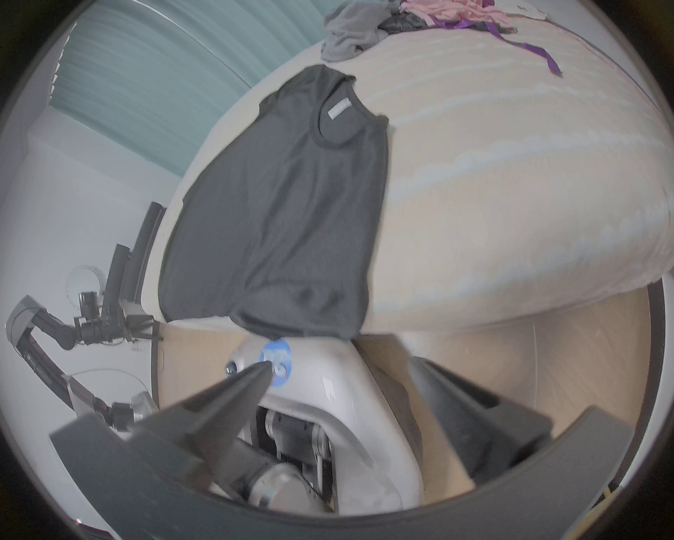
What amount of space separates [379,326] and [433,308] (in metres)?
0.044

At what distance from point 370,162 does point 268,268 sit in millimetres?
124

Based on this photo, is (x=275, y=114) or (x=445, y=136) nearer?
(x=445, y=136)

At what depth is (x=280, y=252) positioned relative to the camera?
0.498 feet

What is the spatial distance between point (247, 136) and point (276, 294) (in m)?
0.385

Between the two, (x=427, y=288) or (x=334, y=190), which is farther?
(x=334, y=190)

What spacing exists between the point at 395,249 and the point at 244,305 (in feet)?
0.510

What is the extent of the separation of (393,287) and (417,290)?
1.6cm

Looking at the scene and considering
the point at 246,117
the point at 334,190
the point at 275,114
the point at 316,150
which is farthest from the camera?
the point at 246,117

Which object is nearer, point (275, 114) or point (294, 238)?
point (294, 238)

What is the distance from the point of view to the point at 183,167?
1.880m

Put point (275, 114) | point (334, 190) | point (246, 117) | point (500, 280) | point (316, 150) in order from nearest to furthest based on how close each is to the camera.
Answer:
point (500, 280) < point (334, 190) < point (316, 150) < point (275, 114) < point (246, 117)

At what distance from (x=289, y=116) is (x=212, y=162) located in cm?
34.8

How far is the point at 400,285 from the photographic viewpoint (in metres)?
0.115

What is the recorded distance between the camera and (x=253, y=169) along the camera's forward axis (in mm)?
237

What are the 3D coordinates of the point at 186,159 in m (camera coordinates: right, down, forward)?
(-1.999, -1.470, 1.762)

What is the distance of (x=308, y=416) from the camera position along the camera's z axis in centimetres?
26.8

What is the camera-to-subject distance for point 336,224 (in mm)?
129

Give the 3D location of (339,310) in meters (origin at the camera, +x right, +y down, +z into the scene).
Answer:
(0.002, 0.029, 0.131)

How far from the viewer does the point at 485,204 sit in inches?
3.47

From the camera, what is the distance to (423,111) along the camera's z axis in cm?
12.2

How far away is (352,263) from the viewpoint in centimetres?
11.9

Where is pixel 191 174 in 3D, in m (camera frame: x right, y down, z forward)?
(-0.732, -0.481, 0.700)
